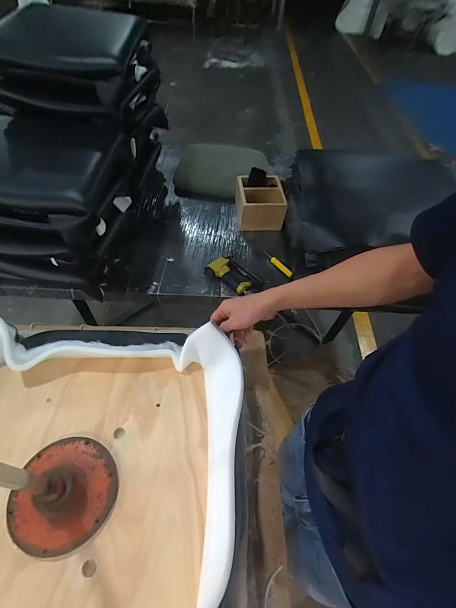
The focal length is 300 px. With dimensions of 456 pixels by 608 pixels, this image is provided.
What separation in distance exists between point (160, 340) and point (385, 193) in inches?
43.66

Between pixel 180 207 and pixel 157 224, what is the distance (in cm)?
14.5

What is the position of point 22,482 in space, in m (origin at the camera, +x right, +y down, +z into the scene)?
(-0.224, 0.194, 0.327)

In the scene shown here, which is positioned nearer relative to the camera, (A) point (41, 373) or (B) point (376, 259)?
(B) point (376, 259)

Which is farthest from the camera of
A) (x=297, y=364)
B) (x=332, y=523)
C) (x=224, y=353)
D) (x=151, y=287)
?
(x=297, y=364)

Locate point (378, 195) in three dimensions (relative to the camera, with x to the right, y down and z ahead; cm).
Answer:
(58.7, -42.4, 116.7)

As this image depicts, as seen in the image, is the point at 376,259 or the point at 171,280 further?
the point at 171,280

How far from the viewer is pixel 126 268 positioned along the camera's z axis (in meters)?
1.17

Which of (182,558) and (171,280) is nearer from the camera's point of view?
(182,558)

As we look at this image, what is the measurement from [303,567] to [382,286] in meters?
0.50

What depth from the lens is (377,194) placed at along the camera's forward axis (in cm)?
117.1

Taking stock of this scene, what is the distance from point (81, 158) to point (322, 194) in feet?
2.56

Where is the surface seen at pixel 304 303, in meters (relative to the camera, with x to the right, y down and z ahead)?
(0.126, -0.001, 0.494)

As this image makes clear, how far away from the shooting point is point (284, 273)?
1.19m

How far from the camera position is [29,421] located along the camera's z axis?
503 mm

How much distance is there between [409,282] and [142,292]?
0.91 m

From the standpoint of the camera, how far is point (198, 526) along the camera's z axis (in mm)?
430

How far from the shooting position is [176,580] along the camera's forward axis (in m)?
0.39

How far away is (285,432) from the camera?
4.297ft

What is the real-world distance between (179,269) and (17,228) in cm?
53.2

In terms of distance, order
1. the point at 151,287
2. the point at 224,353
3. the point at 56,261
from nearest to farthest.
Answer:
the point at 224,353, the point at 56,261, the point at 151,287

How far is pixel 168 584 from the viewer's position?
1.279ft

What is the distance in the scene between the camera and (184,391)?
0.55m
